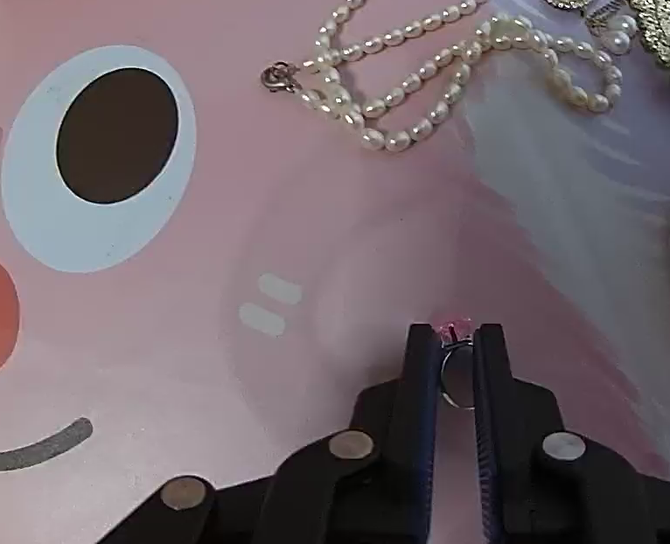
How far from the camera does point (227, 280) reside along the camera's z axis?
0.451 feet

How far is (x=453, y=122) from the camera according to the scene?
0.14 m

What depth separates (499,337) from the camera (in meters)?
0.11

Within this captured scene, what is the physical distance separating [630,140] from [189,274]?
12.9cm

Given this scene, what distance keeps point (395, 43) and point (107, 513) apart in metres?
0.16

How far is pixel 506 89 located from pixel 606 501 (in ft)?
0.38

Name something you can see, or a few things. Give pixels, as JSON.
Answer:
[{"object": "ring", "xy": [457, 377]}, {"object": "necklace", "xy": [408, 33]}]

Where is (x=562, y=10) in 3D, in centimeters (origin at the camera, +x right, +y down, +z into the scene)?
(6.9, -8.2, 14.3)

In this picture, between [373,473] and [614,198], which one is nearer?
[373,473]

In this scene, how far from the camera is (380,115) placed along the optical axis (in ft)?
0.46

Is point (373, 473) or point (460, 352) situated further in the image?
point (460, 352)

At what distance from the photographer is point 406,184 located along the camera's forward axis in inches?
5.44

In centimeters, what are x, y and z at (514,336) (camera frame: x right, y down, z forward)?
(4.5, 1.7, 13.1)

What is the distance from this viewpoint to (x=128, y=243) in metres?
0.14

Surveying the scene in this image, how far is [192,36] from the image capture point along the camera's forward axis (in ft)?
0.49

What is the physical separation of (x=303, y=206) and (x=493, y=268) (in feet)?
0.17

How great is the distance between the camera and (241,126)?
143 mm
